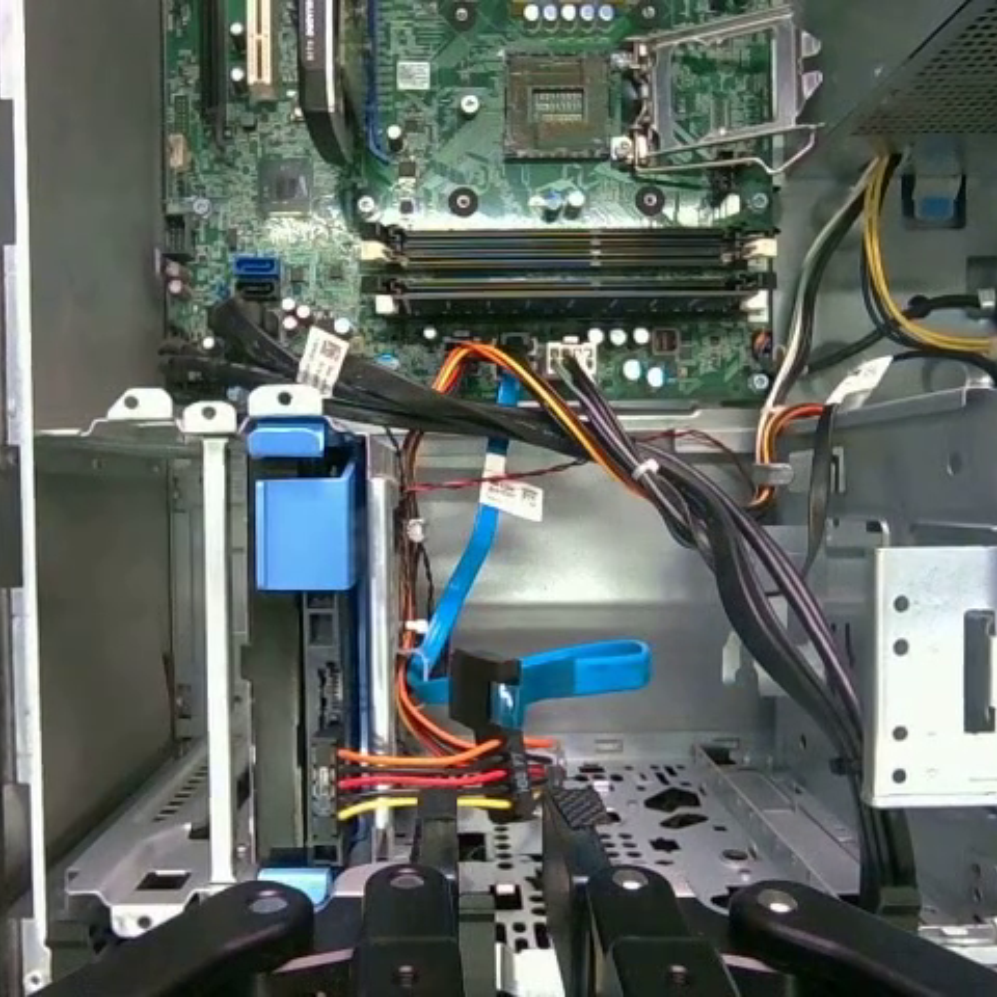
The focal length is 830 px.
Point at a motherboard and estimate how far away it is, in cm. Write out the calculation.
Location: (412, 177)
Edges: (165, 201), (775, 201)
Span in pixels = 775 - 165 = 610 px
Physical span ~ 24.7 cm
Depth = focal length * physical span / span in pixels = 830 * 24.7 / 610 = 33.6 cm
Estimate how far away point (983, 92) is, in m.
0.27
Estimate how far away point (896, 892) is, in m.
0.19
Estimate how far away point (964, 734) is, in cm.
19.0
